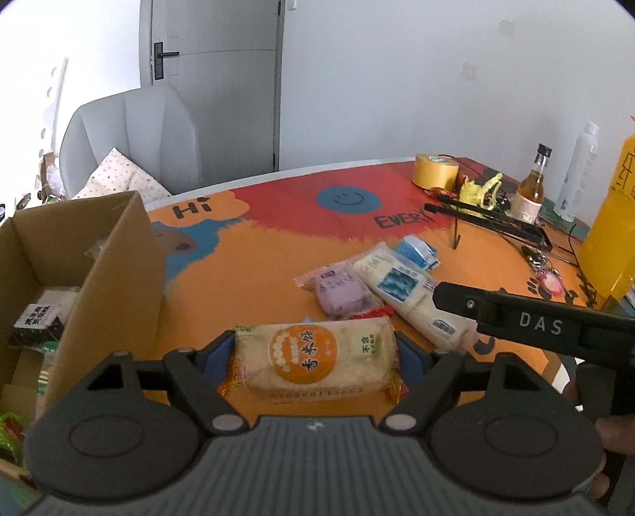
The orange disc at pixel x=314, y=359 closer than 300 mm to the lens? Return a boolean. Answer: true
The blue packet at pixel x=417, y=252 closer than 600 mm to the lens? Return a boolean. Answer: true
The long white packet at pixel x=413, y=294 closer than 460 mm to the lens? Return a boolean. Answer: true
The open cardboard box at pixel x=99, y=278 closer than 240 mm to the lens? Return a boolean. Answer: true
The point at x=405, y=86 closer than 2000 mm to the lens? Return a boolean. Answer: true
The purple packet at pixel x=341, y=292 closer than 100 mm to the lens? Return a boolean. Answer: false
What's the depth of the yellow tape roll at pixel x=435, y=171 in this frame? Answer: about 444 mm
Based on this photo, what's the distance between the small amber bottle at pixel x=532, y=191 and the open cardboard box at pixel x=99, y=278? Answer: about 536 mm
